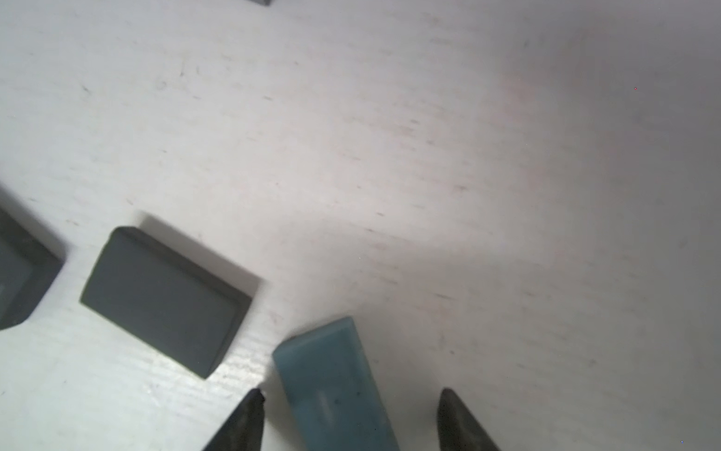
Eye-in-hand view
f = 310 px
Depth of the spot at (222, 35) from the viewer? The spot at (222, 35) sits about 3.7 inches away.
Determine the distance from the spot at (68, 287) to the spot at (138, 427). About 1.9 inches, straight-line.
Please report the distance between the lens and the spot at (567, 104). 3.7 inches.
Compute the depth of the spot at (138, 427) in camera coordinates. Roughly 3.8 inches from the viewpoint.
The spot at (208, 355): less than 7 inches from camera? Return a boolean. True
